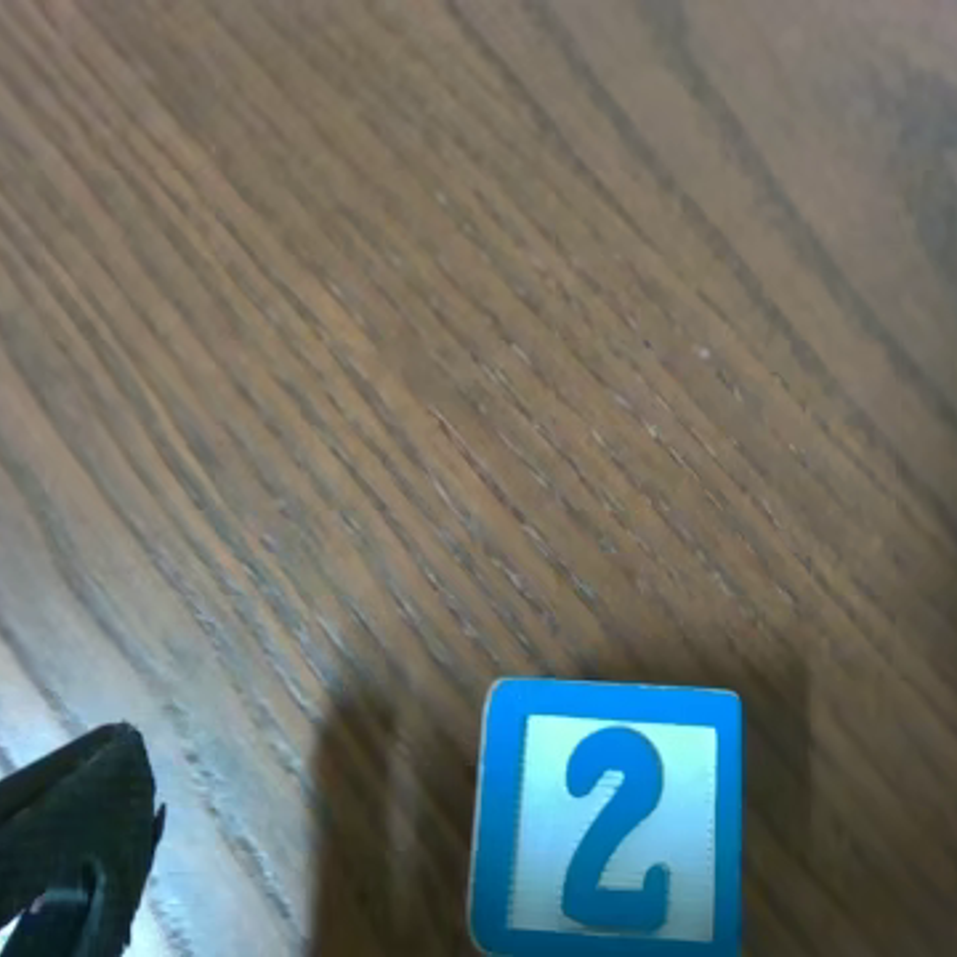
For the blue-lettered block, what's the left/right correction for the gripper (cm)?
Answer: right 0.8 centimetres
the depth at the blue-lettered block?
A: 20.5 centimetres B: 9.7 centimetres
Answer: B
